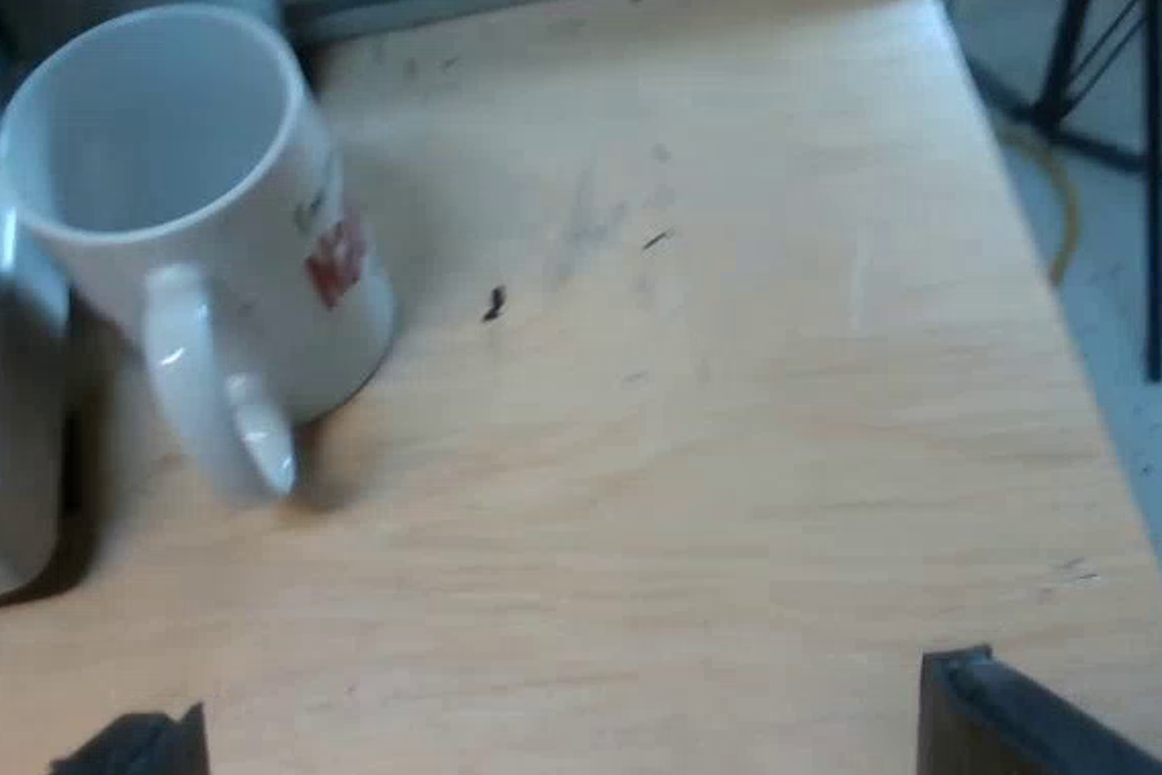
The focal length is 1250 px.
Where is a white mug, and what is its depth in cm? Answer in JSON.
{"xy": [191, 223], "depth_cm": 29.8}
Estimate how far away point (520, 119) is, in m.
0.426
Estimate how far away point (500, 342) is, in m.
0.384
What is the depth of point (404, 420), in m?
0.376
